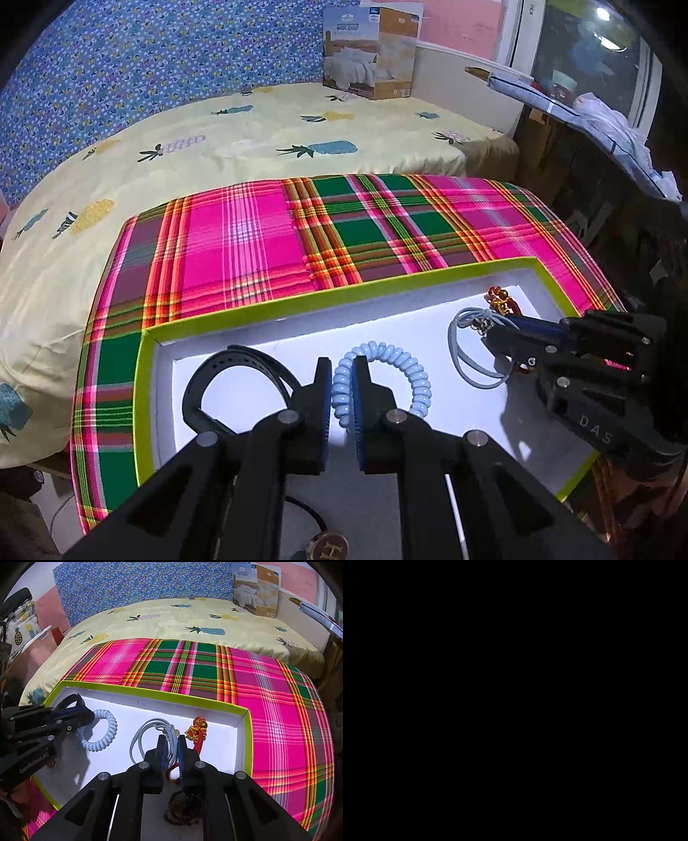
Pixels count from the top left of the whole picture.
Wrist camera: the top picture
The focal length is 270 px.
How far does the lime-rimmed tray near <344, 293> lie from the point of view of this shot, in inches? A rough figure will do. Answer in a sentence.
The distance from the camera to the lime-rimmed tray near <344, 293> is 5 inches.

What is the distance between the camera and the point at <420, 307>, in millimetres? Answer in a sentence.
The z-distance from the camera to the point at <420, 307> is 167 millimetres.

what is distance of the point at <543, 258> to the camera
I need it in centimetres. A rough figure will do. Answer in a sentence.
The z-distance from the camera to the point at <543, 258> is 23 centimetres.

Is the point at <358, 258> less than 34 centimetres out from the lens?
Yes.

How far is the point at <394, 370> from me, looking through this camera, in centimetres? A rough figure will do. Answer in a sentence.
Along the camera's viewing axis, the point at <394, 370> is 14 centimetres out.

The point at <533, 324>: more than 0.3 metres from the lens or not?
No.

